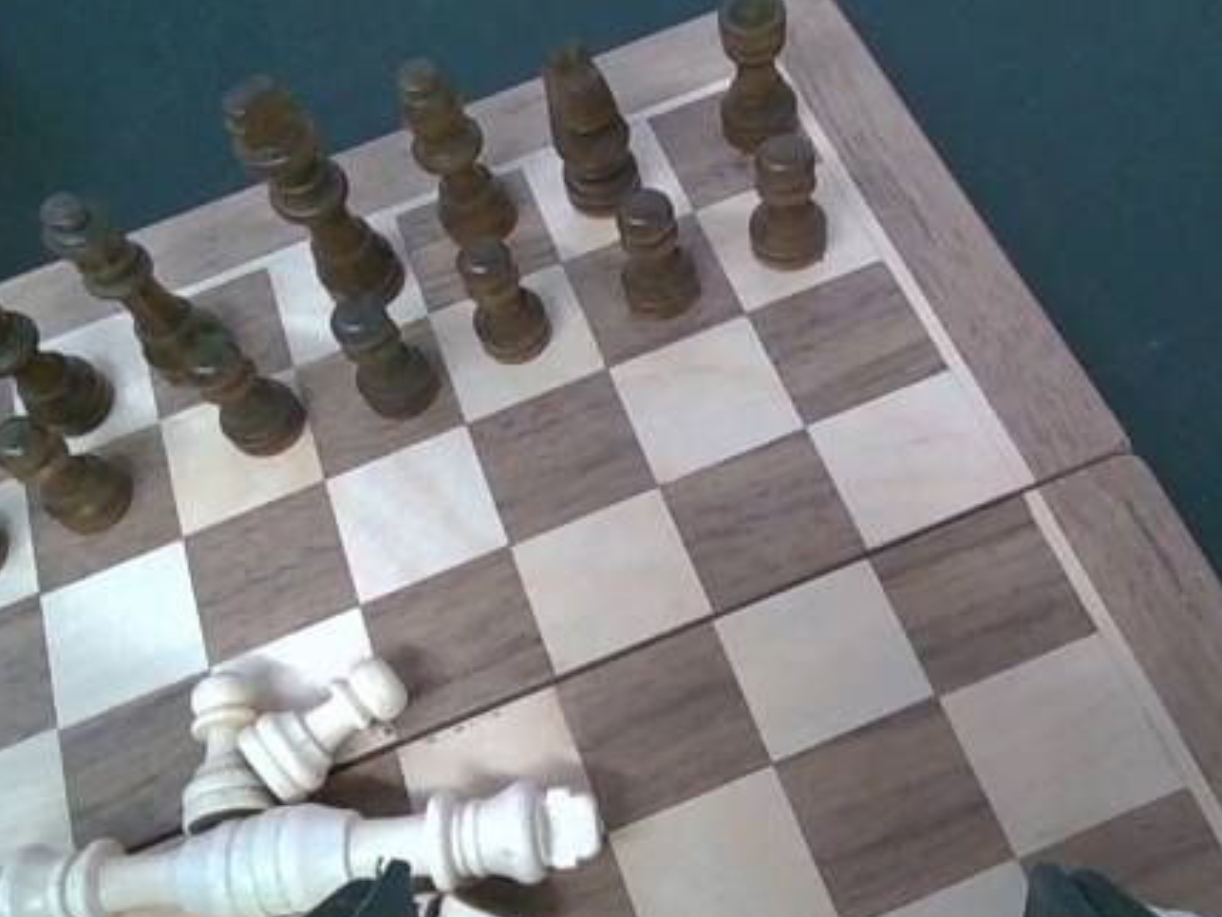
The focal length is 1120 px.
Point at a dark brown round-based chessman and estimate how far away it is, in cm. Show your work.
Position in the image: (787, 220)
Edges: (789, 135), (789, 269)
Apparent span = 269 - 135 = 134 px
Real span ~ 2.8 cm
Distance from the camera = focal length * real span / apparent span = 1120 * 2.8 / 134 = 23.4 cm
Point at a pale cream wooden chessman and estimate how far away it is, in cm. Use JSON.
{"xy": [266, 867], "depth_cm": 17.5}
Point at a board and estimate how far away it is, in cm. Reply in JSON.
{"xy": [722, 568], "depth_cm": 20.6}
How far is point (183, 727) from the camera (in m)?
0.21
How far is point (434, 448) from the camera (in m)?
0.22
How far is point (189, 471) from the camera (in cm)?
22.9
